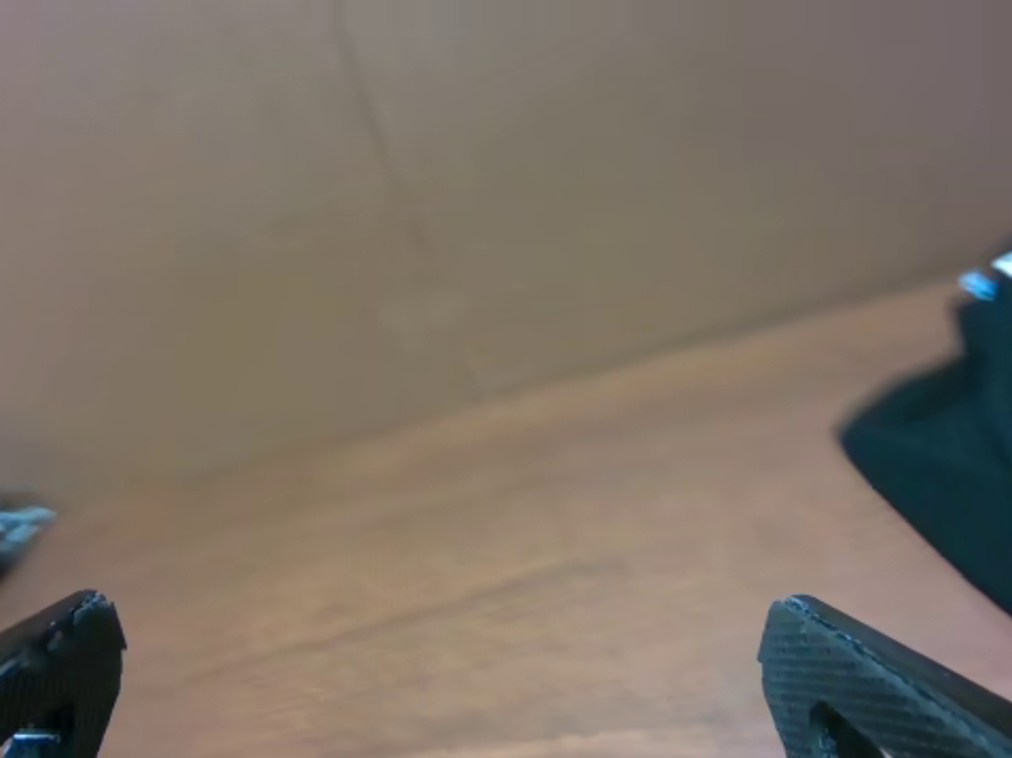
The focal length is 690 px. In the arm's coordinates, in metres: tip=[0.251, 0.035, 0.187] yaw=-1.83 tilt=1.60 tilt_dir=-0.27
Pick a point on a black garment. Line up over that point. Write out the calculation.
Black garment: at (985, 445)
Where the gripper would land: below the picture
Error right in the picture ≈ 0.229 m
Error up in the picture ≈ 0.241 m
Picture right, in the arm's axes = (cos(yaw), sin(yaw)) = (cos(-1.83), sin(-1.83)) = (-0.256, -0.967)
Picture up, in the arm's axes = (-sin(yaw), cos(yaw)) = (0.967, -0.256)
Move = error right * picture right + error up * picture up = 0.229 * (-0.256, -0.967) + 0.241 * (0.967, -0.256) = (0.174, -0.283) m
New position = tip + move = (0.251, 0.035) + (0.174, -0.283) = (0.425, -0.248) m
Length of the move = sqrt(0.174^2 + (-0.283)^2) = 0.332 m
Lined up before moving (within 0.02 m)? 0.332 >= 0.02, so no
